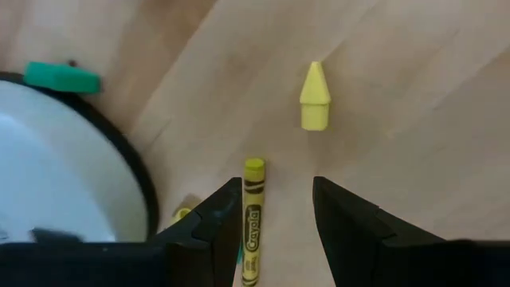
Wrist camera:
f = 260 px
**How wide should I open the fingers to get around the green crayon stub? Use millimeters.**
10 mm.

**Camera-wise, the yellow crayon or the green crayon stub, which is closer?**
The green crayon stub.

